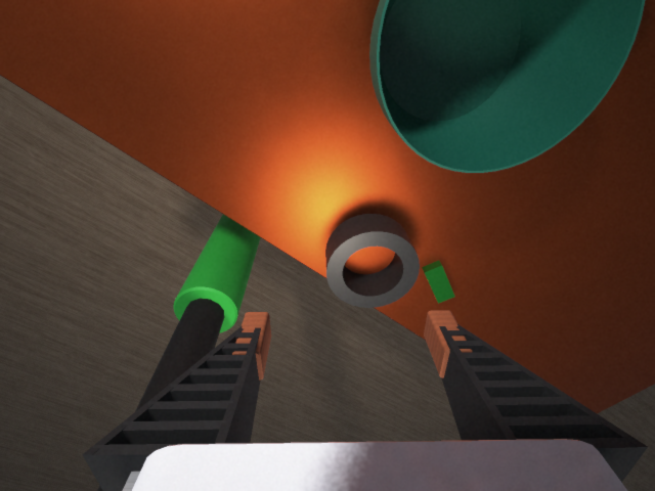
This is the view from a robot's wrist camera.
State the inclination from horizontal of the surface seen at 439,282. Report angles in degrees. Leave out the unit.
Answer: 0
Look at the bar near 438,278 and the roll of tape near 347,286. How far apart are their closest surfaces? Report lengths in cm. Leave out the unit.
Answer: 2.5
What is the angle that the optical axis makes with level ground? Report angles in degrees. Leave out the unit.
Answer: 59
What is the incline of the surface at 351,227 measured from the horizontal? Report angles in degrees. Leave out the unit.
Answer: 90
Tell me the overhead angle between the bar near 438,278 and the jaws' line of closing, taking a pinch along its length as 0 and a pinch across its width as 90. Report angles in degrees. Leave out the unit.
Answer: 62
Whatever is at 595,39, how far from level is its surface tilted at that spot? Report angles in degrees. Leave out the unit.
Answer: 86
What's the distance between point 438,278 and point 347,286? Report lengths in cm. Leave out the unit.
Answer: 13.7
